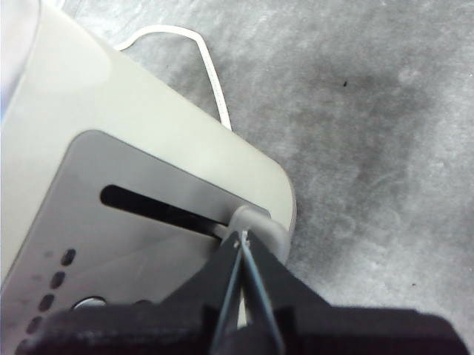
Query: Distance, please: fingertips to the pale lever at (255, 224). Use centimetres.
Result: ~1.7 cm
